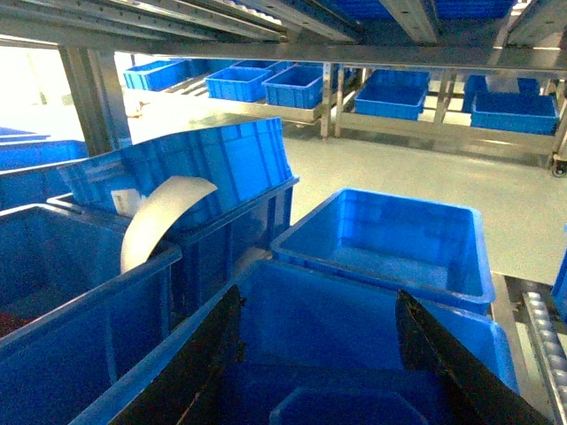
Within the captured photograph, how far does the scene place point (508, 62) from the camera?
599 millimetres

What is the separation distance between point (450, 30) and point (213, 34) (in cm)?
47.5

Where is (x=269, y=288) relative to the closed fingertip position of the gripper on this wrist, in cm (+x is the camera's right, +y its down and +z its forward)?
(-3.7, 7.4, 41.0)

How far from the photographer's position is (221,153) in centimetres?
66.2

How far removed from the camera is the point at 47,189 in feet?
2.970

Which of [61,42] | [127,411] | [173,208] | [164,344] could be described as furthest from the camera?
[61,42]

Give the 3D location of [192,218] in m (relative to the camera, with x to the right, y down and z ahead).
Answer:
(-0.159, -0.005, 0.586)

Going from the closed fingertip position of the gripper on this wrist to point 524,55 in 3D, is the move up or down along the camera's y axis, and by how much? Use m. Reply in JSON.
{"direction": "up", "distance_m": 0.301}

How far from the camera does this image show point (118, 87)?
0.877 meters

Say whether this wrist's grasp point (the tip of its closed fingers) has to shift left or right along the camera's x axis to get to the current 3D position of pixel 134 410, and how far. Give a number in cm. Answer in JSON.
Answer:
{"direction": "left", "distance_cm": 3.5}

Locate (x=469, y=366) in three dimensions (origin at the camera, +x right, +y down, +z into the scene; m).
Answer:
(0.036, 0.029, 0.071)

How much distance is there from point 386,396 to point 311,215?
2.060ft

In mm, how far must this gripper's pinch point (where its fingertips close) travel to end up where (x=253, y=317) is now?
418

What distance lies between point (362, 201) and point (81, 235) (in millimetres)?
600

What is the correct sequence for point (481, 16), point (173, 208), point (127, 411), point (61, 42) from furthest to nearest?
point (61, 42), point (481, 16), point (173, 208), point (127, 411)

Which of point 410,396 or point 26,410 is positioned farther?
point 26,410

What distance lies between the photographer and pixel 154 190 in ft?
1.817

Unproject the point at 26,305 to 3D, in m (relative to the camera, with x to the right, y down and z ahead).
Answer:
(-0.472, 0.152, 0.638)

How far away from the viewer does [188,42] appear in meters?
0.830

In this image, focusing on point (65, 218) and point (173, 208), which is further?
point (65, 218)

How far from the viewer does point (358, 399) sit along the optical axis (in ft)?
0.221

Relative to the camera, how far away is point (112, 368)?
1.494 feet

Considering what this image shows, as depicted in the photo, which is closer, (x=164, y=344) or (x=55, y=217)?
(x=164, y=344)

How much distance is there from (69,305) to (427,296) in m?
0.417

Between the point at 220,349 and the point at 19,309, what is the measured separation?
2.405ft

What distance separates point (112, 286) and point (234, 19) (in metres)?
0.477

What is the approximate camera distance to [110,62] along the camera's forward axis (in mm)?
841
